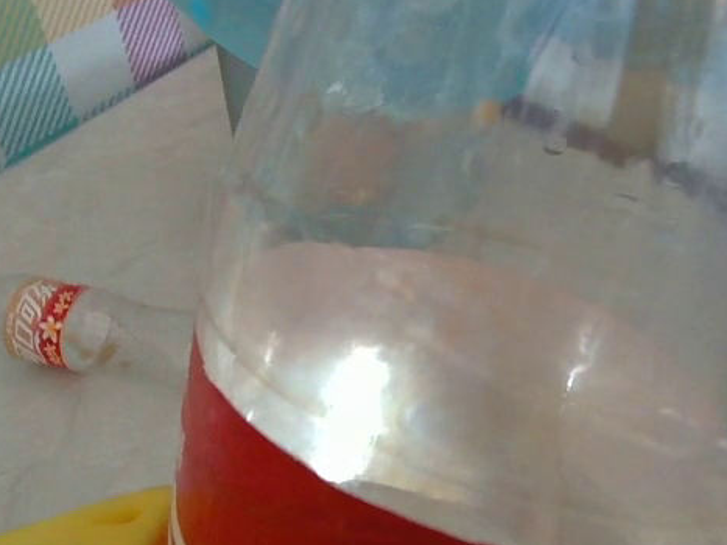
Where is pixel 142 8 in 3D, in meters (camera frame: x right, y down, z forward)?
(-0.251, -0.300, 0.697)

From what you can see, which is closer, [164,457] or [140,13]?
[164,457]

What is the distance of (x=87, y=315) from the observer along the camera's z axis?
0.431m

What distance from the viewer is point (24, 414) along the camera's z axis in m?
0.436

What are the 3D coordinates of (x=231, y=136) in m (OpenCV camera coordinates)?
(-0.142, -0.147, 0.663)

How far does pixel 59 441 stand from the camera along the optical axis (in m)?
0.425

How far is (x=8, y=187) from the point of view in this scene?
590mm

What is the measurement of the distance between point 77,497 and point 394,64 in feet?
1.149

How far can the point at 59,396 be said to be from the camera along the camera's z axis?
44.8cm

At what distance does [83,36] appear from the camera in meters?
0.646

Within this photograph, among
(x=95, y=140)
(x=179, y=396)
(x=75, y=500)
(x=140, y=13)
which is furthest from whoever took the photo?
(x=140, y=13)

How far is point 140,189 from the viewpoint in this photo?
0.600m

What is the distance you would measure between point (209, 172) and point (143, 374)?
24.0 cm

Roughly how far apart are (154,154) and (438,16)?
485 millimetres

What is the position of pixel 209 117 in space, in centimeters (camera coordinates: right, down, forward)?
(-17.1, -17.2, 68.4)

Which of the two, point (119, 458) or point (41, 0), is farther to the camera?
point (41, 0)

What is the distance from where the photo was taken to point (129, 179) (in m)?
0.608

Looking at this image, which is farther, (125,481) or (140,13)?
(140,13)

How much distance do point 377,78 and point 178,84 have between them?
57.0 centimetres

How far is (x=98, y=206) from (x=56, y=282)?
0.156m

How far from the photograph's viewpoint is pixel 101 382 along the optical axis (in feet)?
1.504

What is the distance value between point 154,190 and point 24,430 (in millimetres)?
259

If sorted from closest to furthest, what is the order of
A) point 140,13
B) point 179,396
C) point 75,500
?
1. point 75,500
2. point 179,396
3. point 140,13
